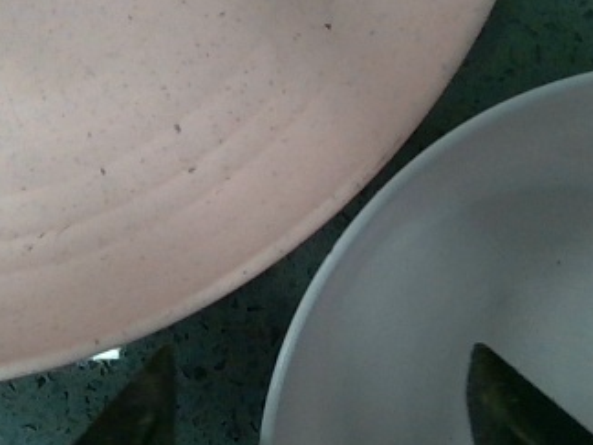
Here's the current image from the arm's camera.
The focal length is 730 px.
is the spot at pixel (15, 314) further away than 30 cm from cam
no

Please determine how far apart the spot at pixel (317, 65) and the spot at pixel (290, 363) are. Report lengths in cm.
5.6

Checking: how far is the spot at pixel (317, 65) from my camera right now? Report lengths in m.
0.136

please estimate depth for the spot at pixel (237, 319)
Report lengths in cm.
15.1

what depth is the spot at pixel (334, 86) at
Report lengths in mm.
131

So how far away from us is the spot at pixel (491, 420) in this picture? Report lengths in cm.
8.9

